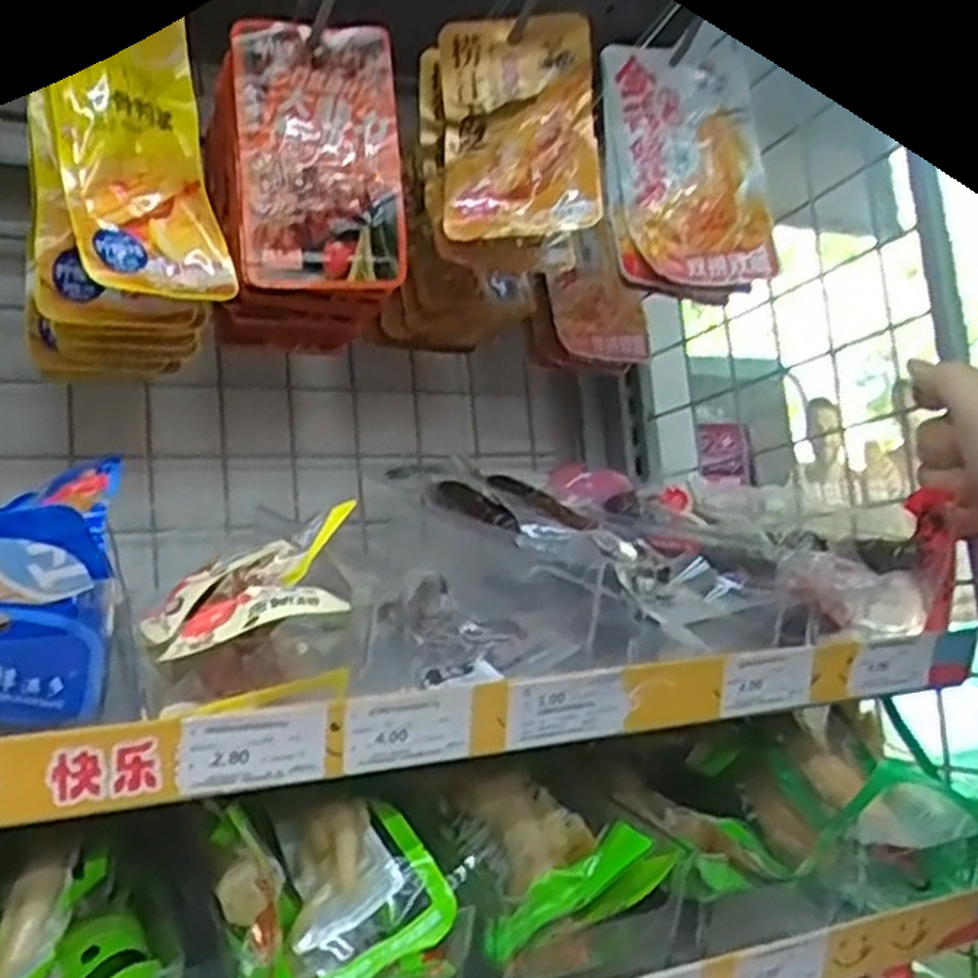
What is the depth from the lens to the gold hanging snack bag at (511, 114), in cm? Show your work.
Edge pixels: (533, 16), (531, 237)
Physical span across the line of sight ≈ 12.7 cm
Span in pixels = √((533 − 531)² + (237 − 16)²) = 221 px
Focal length ≈ 970 px
Depth = focal length × physical span ÷ span in pixels = 970 × 12.7 ÷ 221 = 55.7 cm
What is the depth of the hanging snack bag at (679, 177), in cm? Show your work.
Edge pixels: (658, 48), (705, 300)
Physical span across the line of sight ≈ 16.2 cm
Span in pixels = √((705 − 658)² + (300 − 48)²) = 256 px
Depth = focal length × physical span ÷ span in pixels = 970 × 16.2 ÷ 256 = 61.4 cm
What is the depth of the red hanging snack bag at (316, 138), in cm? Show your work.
Edge pixels: (311, 27), (326, 288)
Physical span across the line of sight ≈ 14.8 cm
Span in pixels = √((326 − 311)² + (288 − 27)²) = 261 px
Depth = focal length × physical span ÷ span in pixels = 970 × 14.8 ÷ 261 = 55.0 cm
